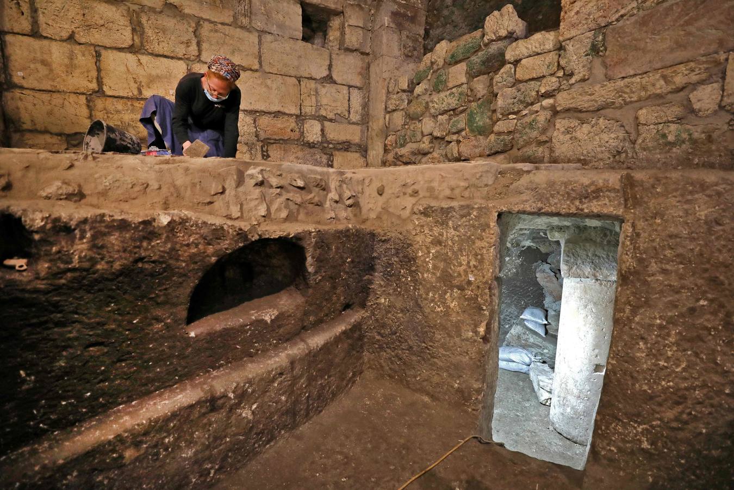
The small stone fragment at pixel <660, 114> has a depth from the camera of 2.362 meters.
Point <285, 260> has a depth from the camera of 2.300 meters.
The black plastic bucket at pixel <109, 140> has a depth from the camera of 2.313 meters.
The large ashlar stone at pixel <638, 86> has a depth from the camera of 2.461 meters.
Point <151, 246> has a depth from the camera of 1.719 meters.
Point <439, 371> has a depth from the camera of 2.461 meters.
